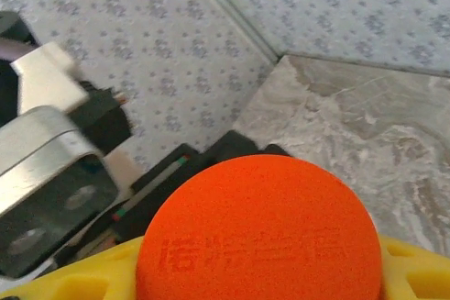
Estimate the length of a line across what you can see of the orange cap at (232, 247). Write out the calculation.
True size ≈ 4.9 cm
Opposite edges: (141, 247), (378, 247)
Apparent size = 378 - 141 = 237 px
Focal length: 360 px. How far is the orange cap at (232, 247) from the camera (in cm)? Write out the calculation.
Distance from the camera = focal length · true size / apparent size = 360 · 4.9 / 237 = 7.4 cm
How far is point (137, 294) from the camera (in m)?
0.069
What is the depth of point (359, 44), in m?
0.659
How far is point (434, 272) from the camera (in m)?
0.072
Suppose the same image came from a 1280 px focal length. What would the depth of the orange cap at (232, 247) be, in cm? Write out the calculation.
Distance from the camera = focal length · true size / apparent size = 1280 · 4.9 / 237 = 26.5 cm
